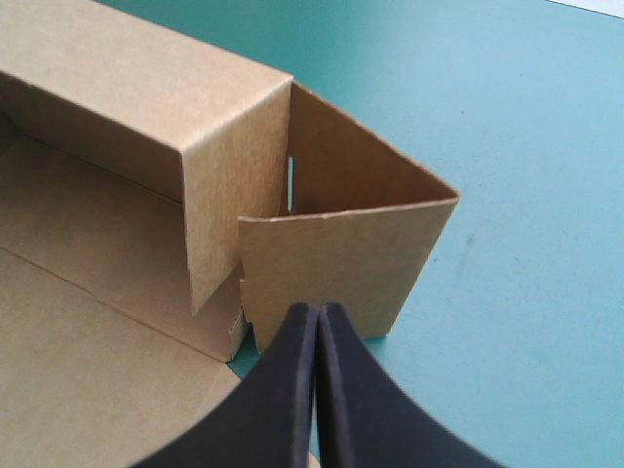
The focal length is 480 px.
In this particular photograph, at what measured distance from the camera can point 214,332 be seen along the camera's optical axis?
0.369 m

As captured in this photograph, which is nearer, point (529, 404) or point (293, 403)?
point (293, 403)

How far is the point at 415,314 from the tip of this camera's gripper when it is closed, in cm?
27.1

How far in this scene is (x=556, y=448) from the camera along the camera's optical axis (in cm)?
32.8

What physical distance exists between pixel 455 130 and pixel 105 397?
0.379 m

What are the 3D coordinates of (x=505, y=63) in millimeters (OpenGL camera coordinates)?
(208, 158, -520)

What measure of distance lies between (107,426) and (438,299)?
0.847 feet

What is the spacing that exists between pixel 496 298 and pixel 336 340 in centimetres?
32.2

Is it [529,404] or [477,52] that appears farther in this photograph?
[477,52]

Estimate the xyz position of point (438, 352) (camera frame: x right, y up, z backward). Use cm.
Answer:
(9.5, -10.5, -36.1)

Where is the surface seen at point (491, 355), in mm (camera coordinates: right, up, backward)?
(134, -107, -360)

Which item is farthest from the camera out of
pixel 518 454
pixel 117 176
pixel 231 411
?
pixel 117 176

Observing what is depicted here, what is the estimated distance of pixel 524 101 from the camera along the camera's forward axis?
49.2cm

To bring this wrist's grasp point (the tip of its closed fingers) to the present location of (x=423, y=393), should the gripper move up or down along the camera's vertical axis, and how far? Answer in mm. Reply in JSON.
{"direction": "down", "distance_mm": 98}

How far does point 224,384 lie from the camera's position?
350 millimetres

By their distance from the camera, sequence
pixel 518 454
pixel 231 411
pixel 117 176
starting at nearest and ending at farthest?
pixel 231 411 → pixel 518 454 → pixel 117 176

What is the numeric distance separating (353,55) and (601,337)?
1.165 ft

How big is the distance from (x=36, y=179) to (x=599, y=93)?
1.799ft

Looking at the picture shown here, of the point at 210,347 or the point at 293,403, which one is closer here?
the point at 293,403

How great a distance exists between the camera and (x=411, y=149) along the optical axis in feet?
1.509

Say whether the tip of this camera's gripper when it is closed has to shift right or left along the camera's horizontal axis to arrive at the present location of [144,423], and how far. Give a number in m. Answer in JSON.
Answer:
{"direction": "left", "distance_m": 0.116}

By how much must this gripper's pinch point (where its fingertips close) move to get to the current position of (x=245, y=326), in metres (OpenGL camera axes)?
(-0.050, -0.053, -0.234)

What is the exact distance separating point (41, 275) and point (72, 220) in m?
0.050

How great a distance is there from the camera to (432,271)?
395 millimetres

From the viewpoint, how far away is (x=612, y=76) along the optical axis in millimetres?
511

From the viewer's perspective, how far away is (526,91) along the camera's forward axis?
49.9 centimetres

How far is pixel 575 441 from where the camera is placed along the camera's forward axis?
33.1cm
